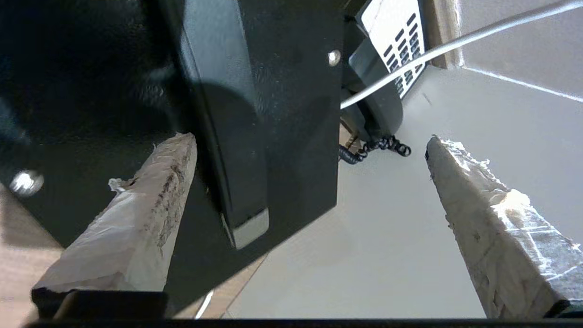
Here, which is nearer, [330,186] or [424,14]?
[330,186]

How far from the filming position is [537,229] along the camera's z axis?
78 mm

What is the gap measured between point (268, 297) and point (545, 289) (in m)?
0.46

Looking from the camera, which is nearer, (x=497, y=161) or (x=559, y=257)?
(x=559, y=257)

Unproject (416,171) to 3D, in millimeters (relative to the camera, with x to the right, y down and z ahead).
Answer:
(176, 10, 433)

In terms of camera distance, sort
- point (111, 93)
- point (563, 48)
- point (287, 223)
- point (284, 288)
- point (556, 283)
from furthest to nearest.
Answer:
point (284, 288) > point (563, 48) > point (287, 223) > point (111, 93) > point (556, 283)

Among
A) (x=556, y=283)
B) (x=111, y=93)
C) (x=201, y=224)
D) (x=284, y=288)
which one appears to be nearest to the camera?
(x=556, y=283)

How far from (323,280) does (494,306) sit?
1.263 ft

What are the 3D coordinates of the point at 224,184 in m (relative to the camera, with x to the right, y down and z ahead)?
(-0.034, 0.011, 0.156)

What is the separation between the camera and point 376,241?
16.72 inches

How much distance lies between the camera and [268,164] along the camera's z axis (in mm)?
180

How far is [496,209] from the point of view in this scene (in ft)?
0.28

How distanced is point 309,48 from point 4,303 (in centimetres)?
34.2

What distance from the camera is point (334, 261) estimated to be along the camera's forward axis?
444mm

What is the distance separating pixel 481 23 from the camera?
0.35 metres

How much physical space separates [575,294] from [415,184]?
15.02 inches

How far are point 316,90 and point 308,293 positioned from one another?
361 millimetres

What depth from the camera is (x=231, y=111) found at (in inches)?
5.29

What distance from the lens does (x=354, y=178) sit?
1.565ft

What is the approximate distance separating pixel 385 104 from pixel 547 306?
304 mm

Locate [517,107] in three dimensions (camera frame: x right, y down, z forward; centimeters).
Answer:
(29.0, -7.3, 39.3)

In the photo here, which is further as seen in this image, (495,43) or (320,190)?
(495,43)

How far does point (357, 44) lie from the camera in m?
0.28
